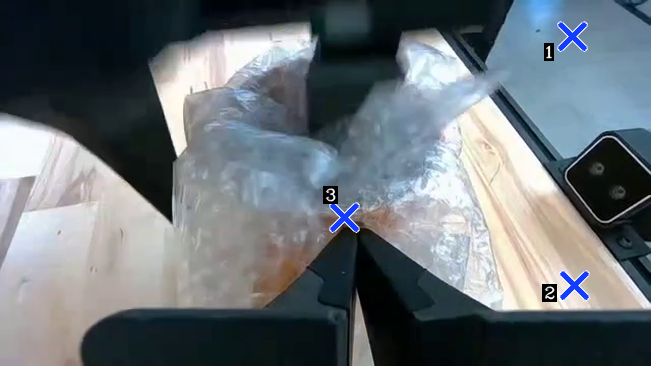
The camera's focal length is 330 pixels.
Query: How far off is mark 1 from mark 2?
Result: 2070 mm
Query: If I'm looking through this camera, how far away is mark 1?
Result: 1705 mm
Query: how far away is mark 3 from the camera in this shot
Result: 107 mm
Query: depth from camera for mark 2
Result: 193 mm
